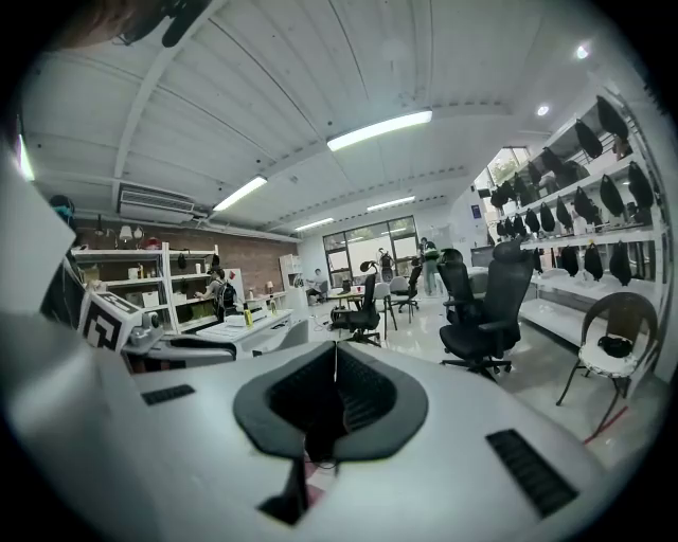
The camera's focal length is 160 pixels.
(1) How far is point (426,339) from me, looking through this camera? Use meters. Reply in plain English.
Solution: 1.86 m.
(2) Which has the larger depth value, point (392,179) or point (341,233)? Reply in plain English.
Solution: Point (341,233) is the more distant one.
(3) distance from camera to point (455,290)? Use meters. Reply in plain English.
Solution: I'd estimate 1.38 m.
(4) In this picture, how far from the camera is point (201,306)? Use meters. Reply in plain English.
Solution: The depth is 2.39 m.
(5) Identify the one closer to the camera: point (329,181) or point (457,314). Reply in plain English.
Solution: Closer: point (457,314)
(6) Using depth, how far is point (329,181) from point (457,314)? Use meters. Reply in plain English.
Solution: It comes to 3.01 m.
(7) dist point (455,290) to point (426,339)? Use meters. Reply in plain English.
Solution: It comes to 0.88 m.
